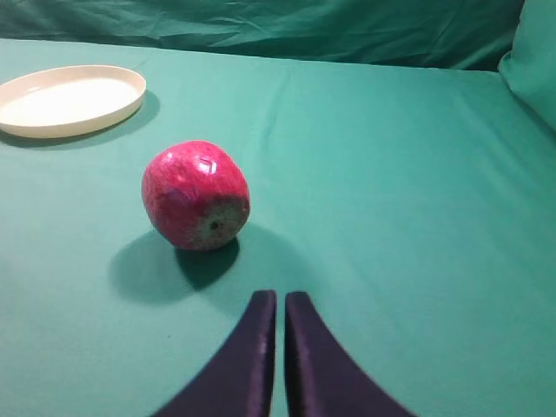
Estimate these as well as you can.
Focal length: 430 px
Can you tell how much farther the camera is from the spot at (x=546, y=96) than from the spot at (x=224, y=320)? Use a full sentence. The depth offset of the spot at (x=546, y=96) relative to the spot at (x=224, y=320) is 224mm.
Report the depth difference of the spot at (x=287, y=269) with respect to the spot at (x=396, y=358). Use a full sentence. The spot at (x=287, y=269) is more remote from the camera than the spot at (x=396, y=358) by 58mm.
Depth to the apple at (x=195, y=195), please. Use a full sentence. Judging by eye, the apple at (x=195, y=195) is 285mm from the camera.
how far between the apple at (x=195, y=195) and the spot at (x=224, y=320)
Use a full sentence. The distance of the apple at (x=195, y=195) from the spot at (x=224, y=320) is about 84mm.
